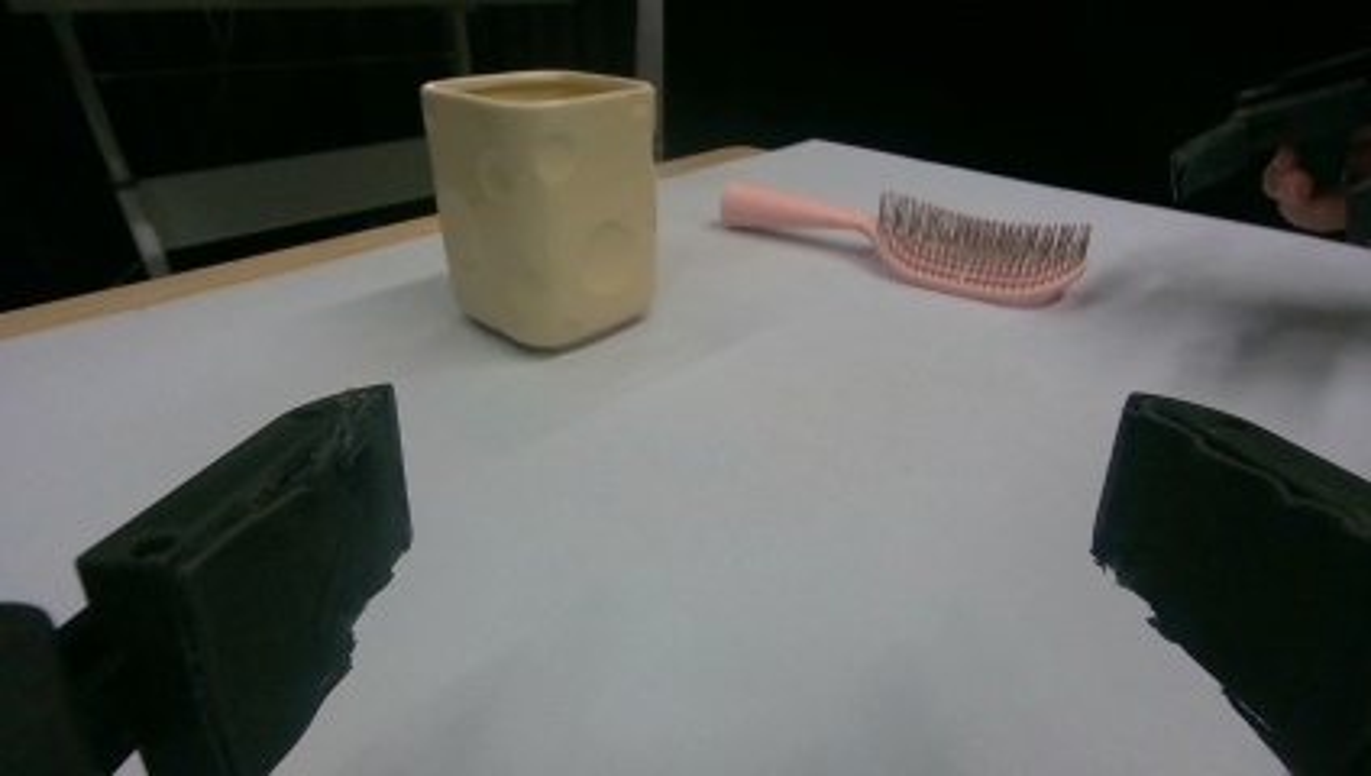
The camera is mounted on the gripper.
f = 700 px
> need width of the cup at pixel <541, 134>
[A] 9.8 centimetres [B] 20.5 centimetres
A
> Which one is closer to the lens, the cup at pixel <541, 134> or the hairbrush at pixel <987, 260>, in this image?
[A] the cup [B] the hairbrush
A
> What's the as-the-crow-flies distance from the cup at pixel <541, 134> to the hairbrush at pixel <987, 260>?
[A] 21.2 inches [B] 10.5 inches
B
